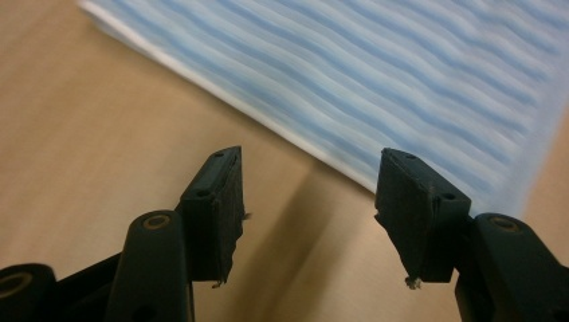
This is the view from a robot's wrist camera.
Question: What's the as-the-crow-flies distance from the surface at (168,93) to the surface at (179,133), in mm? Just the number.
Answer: 25

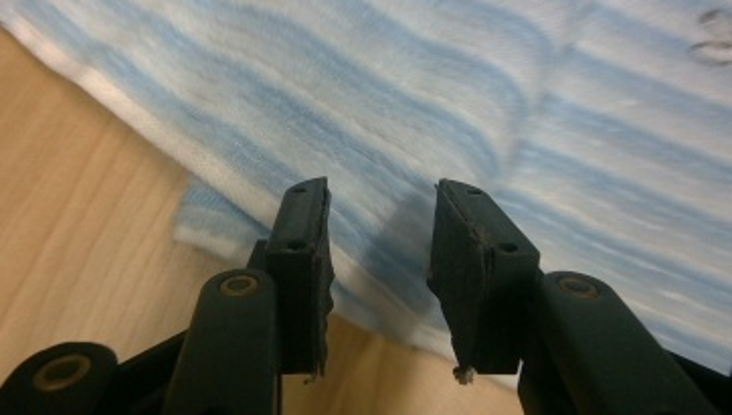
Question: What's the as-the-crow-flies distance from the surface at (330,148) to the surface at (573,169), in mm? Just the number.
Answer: 78

